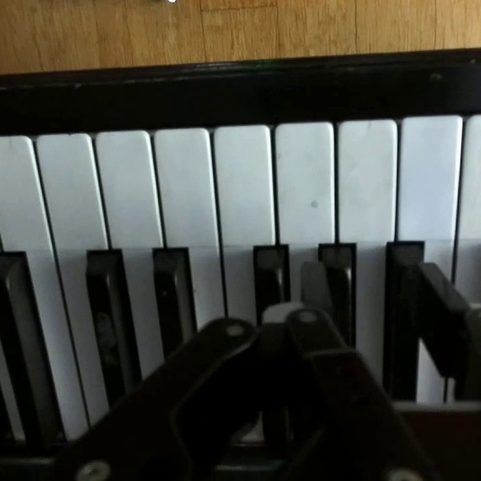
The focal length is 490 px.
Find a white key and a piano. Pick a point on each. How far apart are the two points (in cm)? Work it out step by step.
White key: at (8, 151), depth ~ 19.6 cm
Piano: at (94, 209), depth ~ 20.1 cm
Gap across the image ~ 4.0 cm
Depth gap = 20.1 - 19.6 = 0.5 cm
Distance = sqrt(gap across the image**2 + depth gap**2) = sqrt(4.0**2 + 0.5**2) = 4.0 cm
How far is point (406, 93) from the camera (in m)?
0.195
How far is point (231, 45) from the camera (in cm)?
88.9
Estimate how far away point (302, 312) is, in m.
0.128
